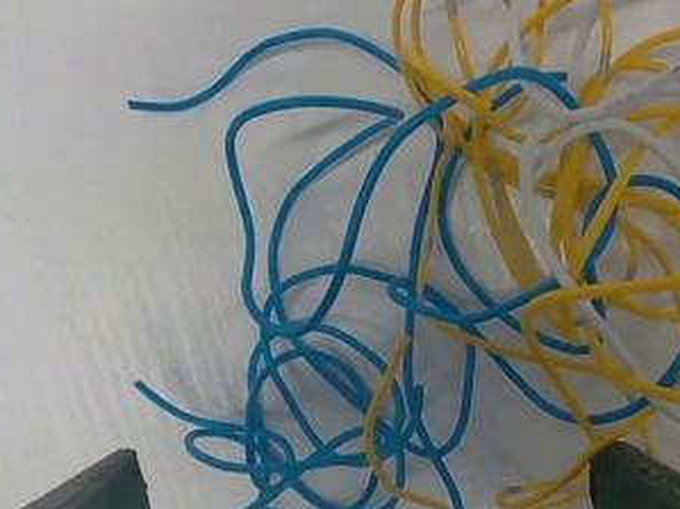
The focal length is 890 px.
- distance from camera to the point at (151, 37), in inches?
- 8.9 inches
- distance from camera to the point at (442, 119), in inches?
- 7.6 inches
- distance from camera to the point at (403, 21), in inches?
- 8.0 inches
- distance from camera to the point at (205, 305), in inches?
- 8.7 inches
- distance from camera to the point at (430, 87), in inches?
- 7.5 inches
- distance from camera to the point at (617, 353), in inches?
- 7.0 inches
